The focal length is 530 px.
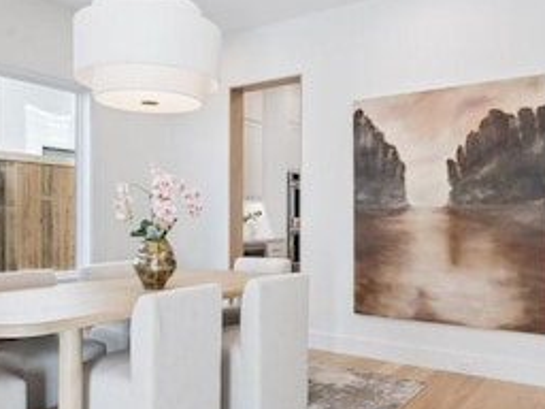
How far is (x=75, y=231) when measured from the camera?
4.62m

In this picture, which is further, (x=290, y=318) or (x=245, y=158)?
(x=245, y=158)

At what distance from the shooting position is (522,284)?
338 cm

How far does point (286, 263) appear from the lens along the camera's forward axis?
3533mm

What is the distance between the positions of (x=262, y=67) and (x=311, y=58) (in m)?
0.51

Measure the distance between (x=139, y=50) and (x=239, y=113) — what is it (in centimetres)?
280

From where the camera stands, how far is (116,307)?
6.93ft

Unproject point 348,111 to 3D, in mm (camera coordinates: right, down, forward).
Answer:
(622, -723, 4277)

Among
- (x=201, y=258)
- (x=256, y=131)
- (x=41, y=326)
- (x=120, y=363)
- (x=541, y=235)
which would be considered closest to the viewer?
(x=41, y=326)

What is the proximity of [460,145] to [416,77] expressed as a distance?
0.66 m

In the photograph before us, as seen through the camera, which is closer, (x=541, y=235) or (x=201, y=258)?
(x=541, y=235)

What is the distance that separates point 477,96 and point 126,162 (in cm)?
303

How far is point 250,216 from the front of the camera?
602 centimetres

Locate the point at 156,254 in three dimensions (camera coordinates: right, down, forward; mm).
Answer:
(-569, 261, 2655)

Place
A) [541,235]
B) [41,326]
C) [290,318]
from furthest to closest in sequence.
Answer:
[541,235]
[290,318]
[41,326]

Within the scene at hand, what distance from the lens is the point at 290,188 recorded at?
6.50 metres

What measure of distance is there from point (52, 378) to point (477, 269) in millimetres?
2719

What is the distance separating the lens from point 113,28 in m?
2.41

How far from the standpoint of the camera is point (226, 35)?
5.11 meters

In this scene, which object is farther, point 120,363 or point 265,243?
point 265,243

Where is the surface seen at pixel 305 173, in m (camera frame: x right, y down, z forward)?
(0.29, -0.24, 4.45)

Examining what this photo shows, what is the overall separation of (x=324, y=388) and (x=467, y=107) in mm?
2138

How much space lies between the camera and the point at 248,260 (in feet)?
11.9
